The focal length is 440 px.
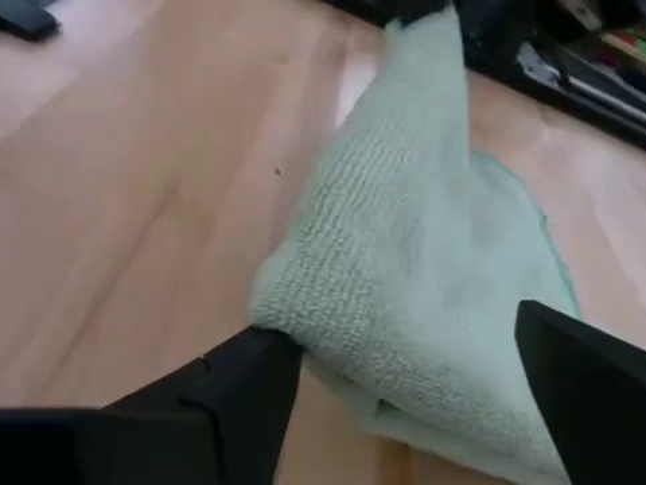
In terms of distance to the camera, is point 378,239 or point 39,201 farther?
point 39,201

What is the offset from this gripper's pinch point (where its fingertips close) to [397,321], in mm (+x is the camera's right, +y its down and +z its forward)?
(-3, 1, 2)

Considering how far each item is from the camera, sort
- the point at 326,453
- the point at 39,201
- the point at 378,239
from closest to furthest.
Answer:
the point at 378,239 < the point at 326,453 < the point at 39,201

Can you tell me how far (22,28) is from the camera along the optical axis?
24.4cm

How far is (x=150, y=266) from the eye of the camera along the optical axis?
0.580 feet

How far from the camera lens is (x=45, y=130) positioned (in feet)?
0.68

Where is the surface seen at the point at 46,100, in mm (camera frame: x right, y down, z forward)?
(-132, -68, 223)

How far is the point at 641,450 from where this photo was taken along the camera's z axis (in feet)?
0.20

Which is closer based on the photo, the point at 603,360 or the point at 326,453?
the point at 603,360

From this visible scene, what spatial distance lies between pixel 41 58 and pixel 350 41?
0.877 ft

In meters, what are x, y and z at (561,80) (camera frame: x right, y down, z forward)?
(0.296, -0.201, 0.513)

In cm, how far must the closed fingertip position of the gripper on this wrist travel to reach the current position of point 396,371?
1.4

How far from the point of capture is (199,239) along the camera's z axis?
0.19m

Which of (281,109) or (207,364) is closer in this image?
(207,364)

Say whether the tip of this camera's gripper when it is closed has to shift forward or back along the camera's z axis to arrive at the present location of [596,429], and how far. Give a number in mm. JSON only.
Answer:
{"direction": "back", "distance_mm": 37}

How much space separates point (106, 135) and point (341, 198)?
155 mm

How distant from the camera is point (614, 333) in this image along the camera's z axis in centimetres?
24.7

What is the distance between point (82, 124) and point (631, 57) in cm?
234.3

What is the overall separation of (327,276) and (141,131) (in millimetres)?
170

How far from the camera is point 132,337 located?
0.15 m

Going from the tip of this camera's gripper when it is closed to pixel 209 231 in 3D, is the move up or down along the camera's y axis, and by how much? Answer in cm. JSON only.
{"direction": "up", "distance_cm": 2.4}

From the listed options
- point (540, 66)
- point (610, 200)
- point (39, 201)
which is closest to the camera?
point (39, 201)

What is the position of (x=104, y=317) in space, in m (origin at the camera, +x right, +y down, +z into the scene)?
(-0.074, 0.026, 0.157)

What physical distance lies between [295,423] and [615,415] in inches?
4.26

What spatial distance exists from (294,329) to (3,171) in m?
0.16

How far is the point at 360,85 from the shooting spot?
14.08 inches

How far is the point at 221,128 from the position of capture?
25.4 cm
